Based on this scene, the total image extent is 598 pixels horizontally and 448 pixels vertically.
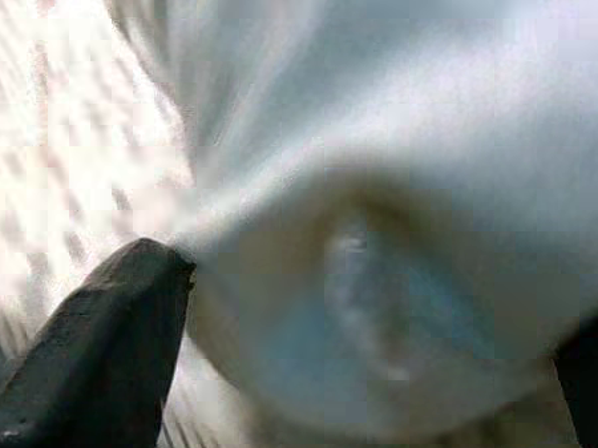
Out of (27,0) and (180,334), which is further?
(27,0)

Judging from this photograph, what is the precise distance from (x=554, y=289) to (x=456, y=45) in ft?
0.110

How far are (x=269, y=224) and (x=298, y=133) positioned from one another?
0.55 inches

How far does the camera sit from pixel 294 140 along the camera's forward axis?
8.0 cm

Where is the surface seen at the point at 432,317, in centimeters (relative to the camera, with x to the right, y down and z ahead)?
(2.0, 1.4, 7.8)

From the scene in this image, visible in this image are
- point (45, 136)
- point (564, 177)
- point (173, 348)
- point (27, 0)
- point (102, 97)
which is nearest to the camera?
point (564, 177)

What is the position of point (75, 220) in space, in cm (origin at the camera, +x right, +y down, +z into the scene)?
(-7.9, -0.1, 19.6)

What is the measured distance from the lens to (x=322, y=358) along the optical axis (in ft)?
0.325

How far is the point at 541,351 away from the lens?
0.261 ft

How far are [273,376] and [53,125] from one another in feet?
0.567

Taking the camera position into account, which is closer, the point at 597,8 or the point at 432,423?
the point at 597,8

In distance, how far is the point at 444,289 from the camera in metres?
0.074

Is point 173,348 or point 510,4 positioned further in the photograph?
point 173,348

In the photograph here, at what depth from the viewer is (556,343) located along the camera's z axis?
79 mm

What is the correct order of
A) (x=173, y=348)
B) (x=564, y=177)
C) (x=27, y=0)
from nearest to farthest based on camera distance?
(x=564, y=177), (x=173, y=348), (x=27, y=0)

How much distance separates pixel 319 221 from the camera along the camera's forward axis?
3.01 inches

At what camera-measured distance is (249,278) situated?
9.2 cm

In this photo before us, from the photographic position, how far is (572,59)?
62 millimetres

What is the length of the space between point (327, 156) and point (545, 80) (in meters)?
0.027

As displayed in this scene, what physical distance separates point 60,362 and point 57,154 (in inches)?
6.93

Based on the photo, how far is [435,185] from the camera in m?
0.063

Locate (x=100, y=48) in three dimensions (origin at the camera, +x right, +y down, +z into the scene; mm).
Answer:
(-101, -89, 283)

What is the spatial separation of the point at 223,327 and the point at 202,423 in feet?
0.186
